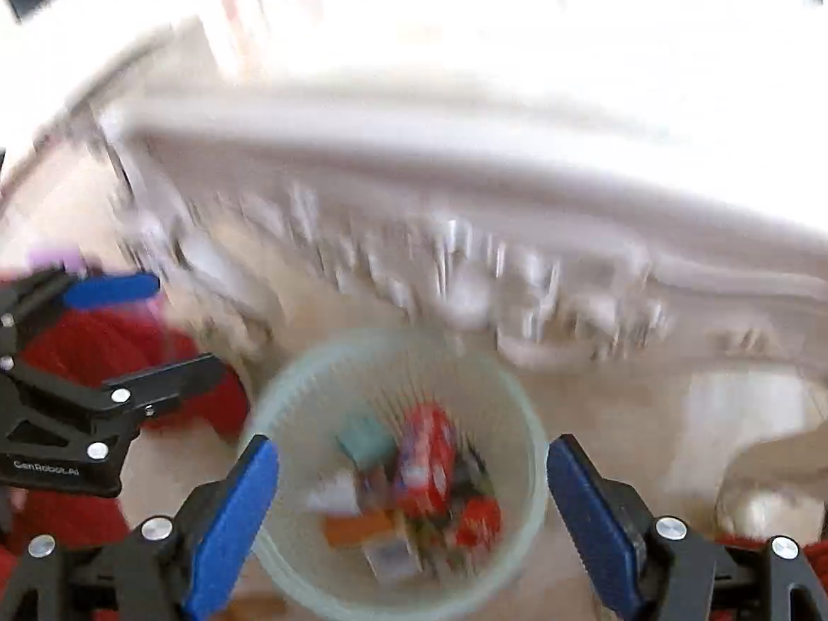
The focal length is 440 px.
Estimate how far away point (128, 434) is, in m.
0.12
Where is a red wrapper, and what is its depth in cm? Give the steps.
Position in the image: (426, 465)
Endpoints: (399, 456), (454, 464)
Span in pixels = √((454 − 399)² + (464 − 456)²) = 56 px
Actual span ≈ 5.7 cm
Distance = focal length × actual span / span in pixels = 440 × 5.7 / 56 = 44.8 cm
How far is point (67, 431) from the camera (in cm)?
10.6
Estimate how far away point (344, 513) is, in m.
0.39
